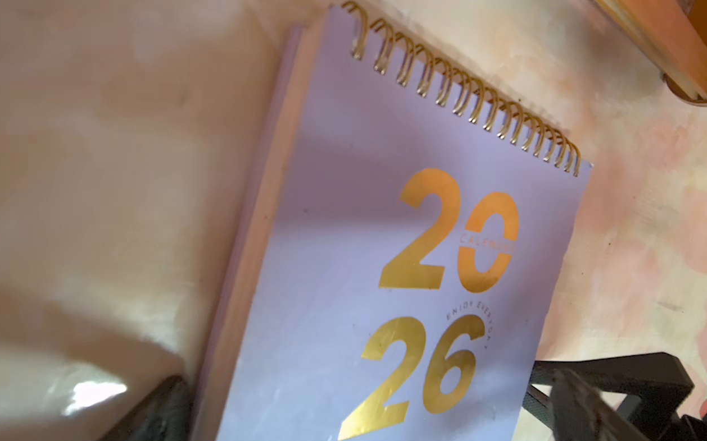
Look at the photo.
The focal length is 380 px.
The lavender calendar near (391, 291) sits deeper in the scene than point (22, 77), by 6.3 centimeters.
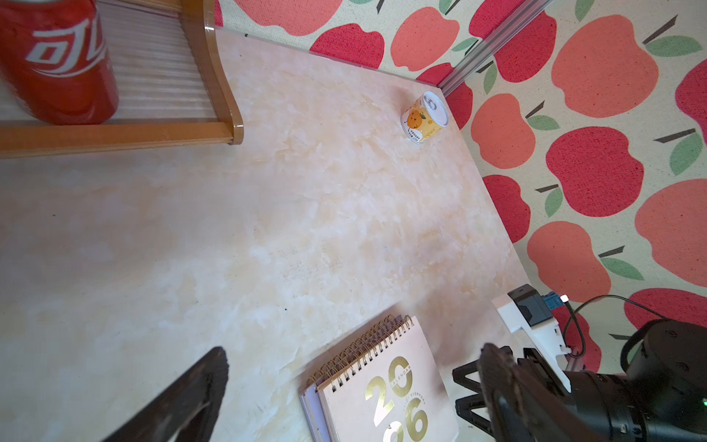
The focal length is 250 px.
Point (326, 264) sits deeper in the scene than the red can near (57, 61), by 15.4 centimeters.
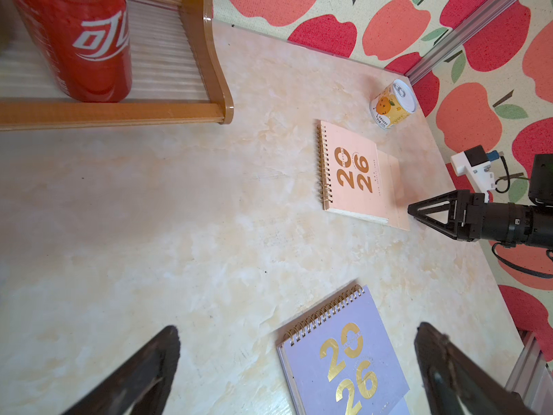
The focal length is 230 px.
Point (431, 310) sits deeper in the scene than point (228, 315), by 14.7 centimeters.
